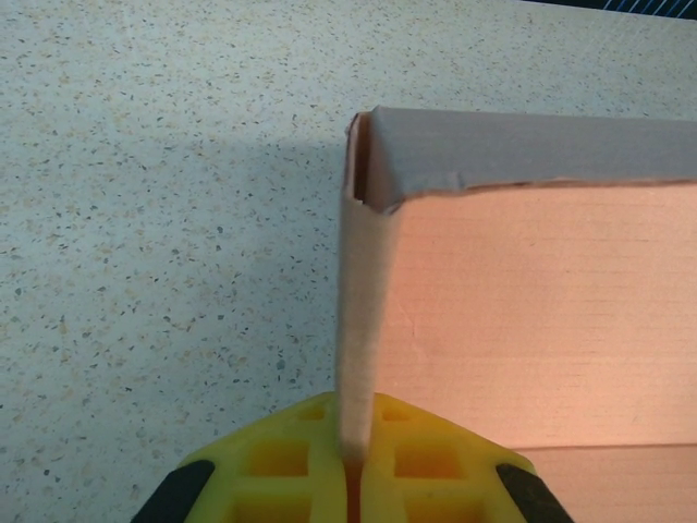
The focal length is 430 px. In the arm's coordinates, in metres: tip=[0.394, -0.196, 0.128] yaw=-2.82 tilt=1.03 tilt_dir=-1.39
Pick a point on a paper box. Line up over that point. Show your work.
Paper box: at (518, 282)
Spot straight below the gripper: (295, 465)
Gap right in the image ≈ 0.035 m
Gap up in the image ≈ 0.028 m
Image right, in the arm's axes = (cos(yaw), sin(yaw)) = (cos(-2.82), sin(-2.82)) = (-0.949, -0.316)
Image up, in the arm's axes = (-sin(yaw), cos(yaw)) = (0.316, -0.949)
Move = gap right × image right + gap up × image up = 0.035 × (-0.949, -0.316) + 0.028 × (0.316, -0.949) = (-0.024, -0.038) m
Target = tip + move = (0.394, -0.196) + (-0.024, -0.038) = (0.370, -0.234) m
Length of the move = √((-0.024)² + (-0.038)²) = 0.045 m
Lined up to begin with (within 0.02 m)? 0.045 ≥ 0.02, so no
